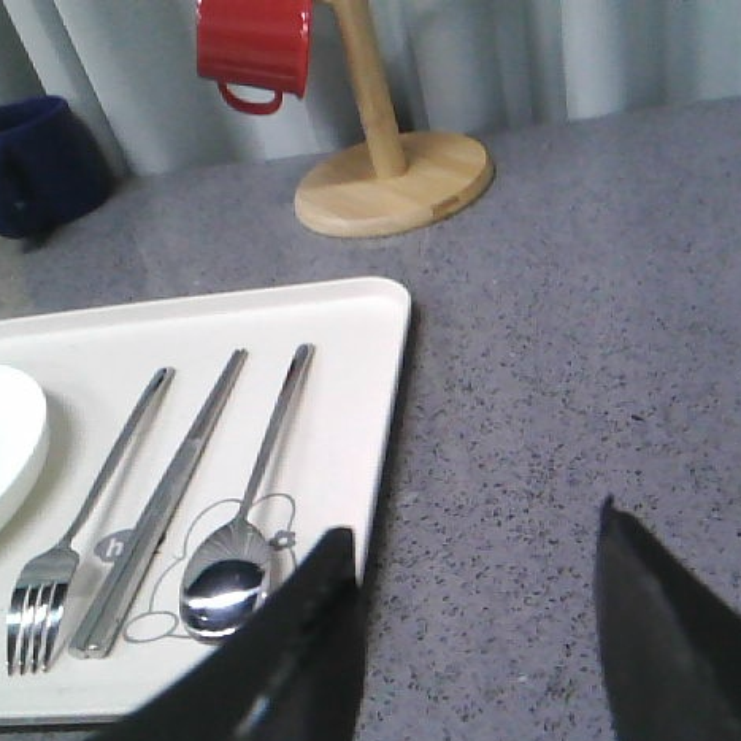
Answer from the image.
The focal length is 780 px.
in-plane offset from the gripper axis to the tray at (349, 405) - left 0.062 meters, down 0.086 meters
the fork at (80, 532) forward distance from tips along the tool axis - 0.206 meters
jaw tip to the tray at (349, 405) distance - 0.281 meters
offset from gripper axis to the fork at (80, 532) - left 0.177 meters, down 0.125 meters
